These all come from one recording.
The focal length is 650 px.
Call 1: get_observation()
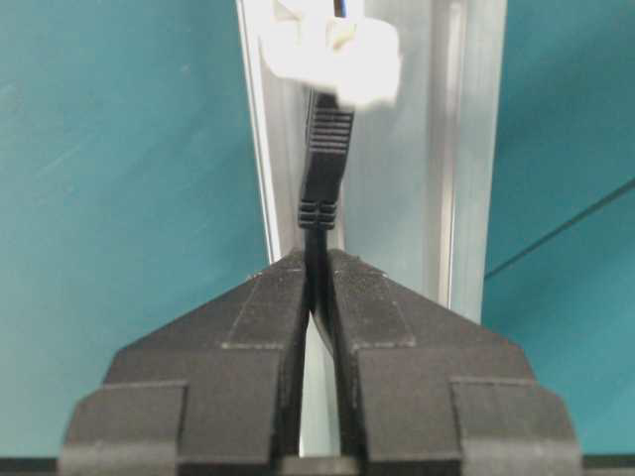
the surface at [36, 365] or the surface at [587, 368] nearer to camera surface at [36, 365]
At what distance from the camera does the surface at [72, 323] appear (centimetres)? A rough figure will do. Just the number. 20
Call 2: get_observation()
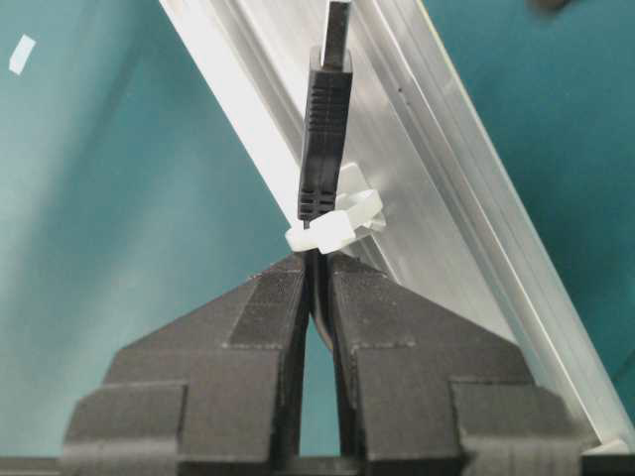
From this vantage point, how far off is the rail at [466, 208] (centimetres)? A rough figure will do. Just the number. 19
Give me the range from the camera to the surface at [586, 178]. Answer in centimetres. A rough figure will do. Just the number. 20
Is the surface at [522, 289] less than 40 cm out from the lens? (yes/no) yes
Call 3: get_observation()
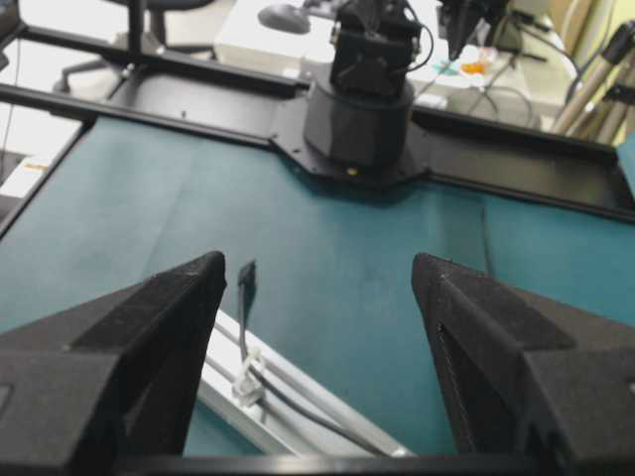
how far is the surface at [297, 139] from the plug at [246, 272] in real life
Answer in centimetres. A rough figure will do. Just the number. 24
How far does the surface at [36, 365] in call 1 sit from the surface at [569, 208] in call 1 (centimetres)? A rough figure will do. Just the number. 18
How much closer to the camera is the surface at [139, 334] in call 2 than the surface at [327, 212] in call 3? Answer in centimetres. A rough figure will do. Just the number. 48
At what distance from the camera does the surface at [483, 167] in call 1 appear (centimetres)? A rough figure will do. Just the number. 19
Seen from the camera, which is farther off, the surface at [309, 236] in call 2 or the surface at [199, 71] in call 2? surface at [199, 71] in call 2
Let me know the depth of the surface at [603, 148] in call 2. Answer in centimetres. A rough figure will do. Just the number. 20
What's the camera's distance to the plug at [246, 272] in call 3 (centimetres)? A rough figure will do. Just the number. 60
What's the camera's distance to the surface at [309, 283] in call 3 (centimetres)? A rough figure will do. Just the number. 62
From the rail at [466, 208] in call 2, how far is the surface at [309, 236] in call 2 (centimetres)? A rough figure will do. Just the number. 6
